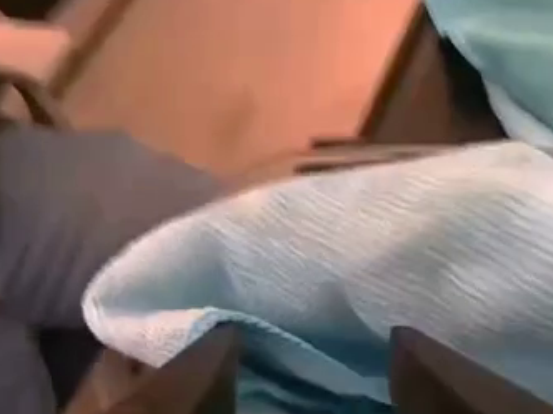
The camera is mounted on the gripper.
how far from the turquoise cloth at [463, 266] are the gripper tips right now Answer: 38 millimeters
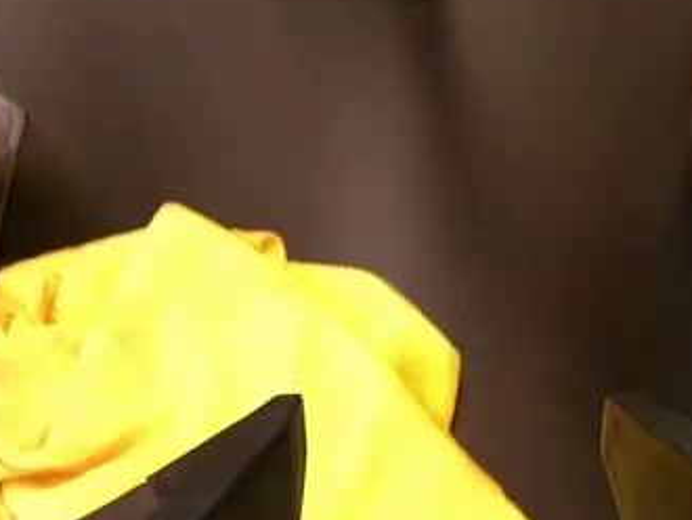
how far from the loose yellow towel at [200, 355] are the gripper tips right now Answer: 161 millimeters
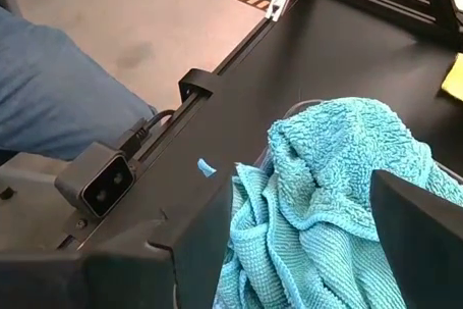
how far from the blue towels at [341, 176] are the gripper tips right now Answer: 72 millimeters
